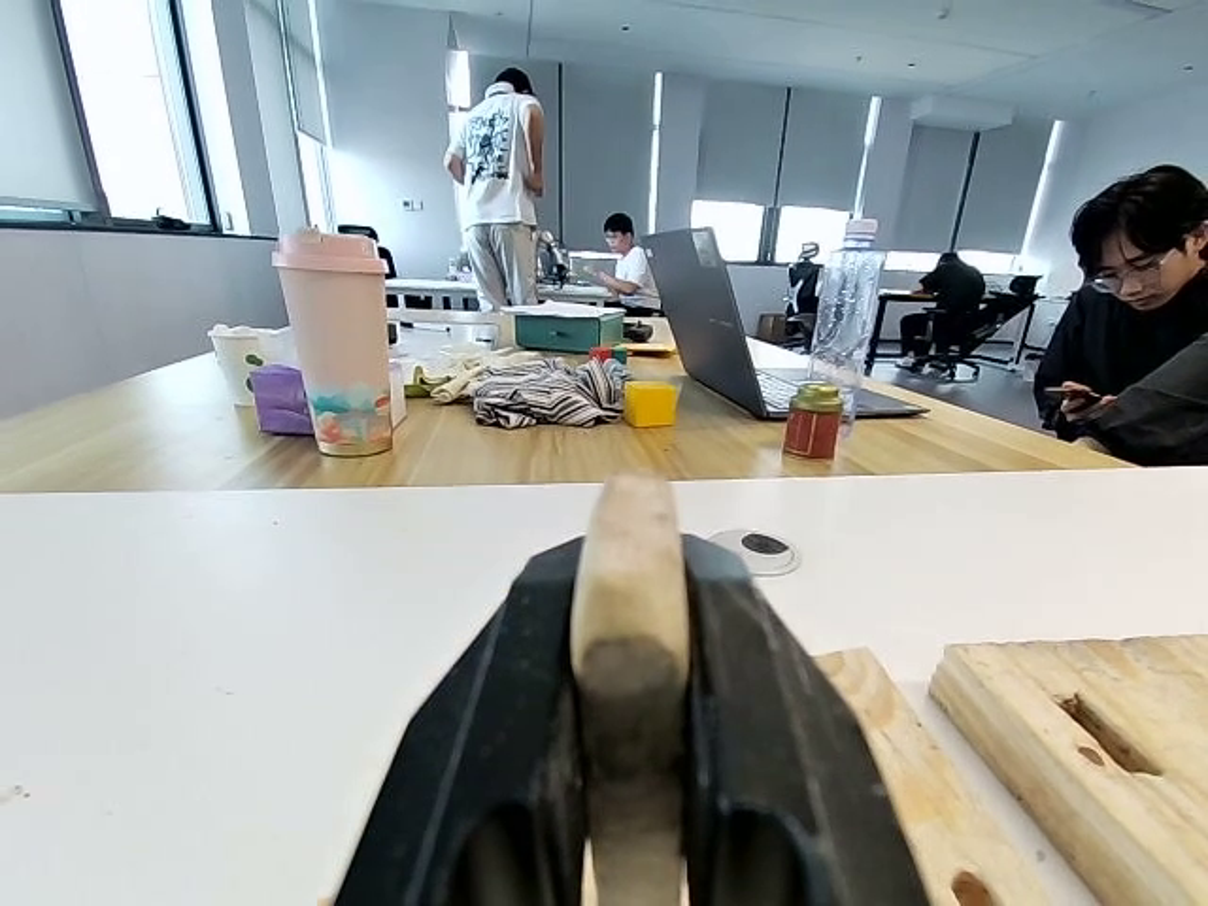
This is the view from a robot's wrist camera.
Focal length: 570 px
Which is bigger, really: the red jar or the pink cup?
A. the red jar
B. the pink cup
B
Figure out whether the black-and-white striped cloth or the tan wooden desk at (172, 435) is nearer the camera.
A. the black-and-white striped cloth
B. the tan wooden desk
B
What is the distance between the camera and the yellow block?
A. 53.4 cm
B. 31.1 cm
C. 18.1 cm
A
How far does the red jar lie from the point of view of this shot?
A. 96.2 cm
B. 201.7 cm
C. 45.9 cm
C
Not the length, the width: how wide is the red jar?
A. 2.0 cm
B. 4.2 cm
C. 18.7 cm
D. 8.8 cm
B
